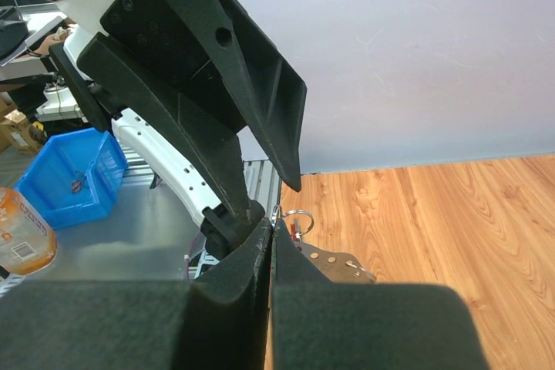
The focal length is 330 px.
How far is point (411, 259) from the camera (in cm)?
52.4
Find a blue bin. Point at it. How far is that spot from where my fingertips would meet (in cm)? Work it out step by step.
Where the fingertips would meet: pixel (272, 226), depth ≈ 14.9 cm
Blue bin: pixel (81, 154), depth ≈ 80.4 cm
Forward = object depth - fingertip depth = 80.4 - 14.9 = 65.5 cm
Right of the fingertips ≈ -49.4 cm
Down from the fingertips ≈ -8.9 cm
Total distance = √(forward² + right² + down²) = √(65.5² + (-49.4)² + (-8.9)²) = 82.5 cm
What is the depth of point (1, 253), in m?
0.563
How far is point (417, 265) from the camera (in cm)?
51.4
